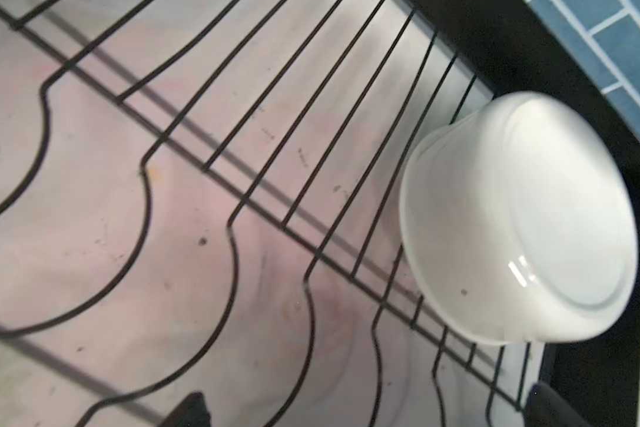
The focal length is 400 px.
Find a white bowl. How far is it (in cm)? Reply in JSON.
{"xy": [515, 205], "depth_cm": 15.5}
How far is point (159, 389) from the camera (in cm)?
13.9
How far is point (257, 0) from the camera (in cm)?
20.3
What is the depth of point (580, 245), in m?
0.166
